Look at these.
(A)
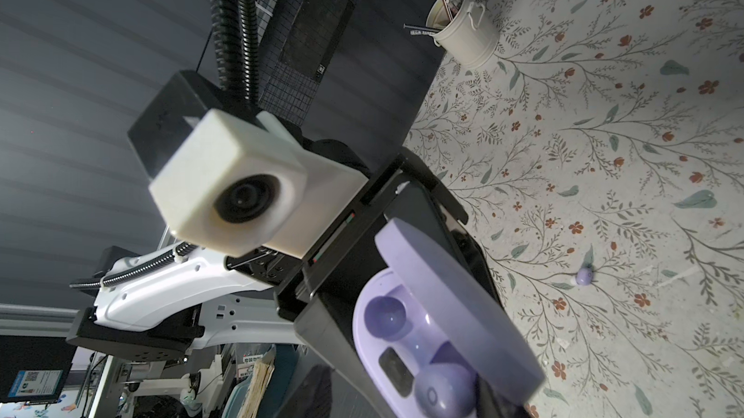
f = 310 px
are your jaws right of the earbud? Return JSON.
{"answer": false}
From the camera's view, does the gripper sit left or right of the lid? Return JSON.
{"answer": "left"}
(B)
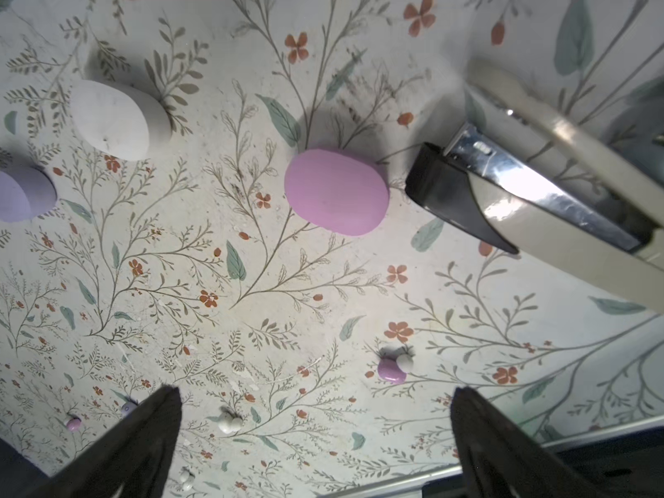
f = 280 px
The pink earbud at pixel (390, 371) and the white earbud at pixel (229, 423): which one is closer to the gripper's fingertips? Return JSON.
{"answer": "pink earbud"}
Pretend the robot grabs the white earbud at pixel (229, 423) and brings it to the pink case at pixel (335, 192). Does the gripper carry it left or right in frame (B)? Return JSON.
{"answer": "right"}
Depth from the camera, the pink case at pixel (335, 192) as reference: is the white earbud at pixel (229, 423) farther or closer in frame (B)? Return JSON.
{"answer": "farther"}
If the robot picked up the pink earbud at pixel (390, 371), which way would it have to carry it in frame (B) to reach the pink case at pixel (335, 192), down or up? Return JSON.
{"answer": "up"}
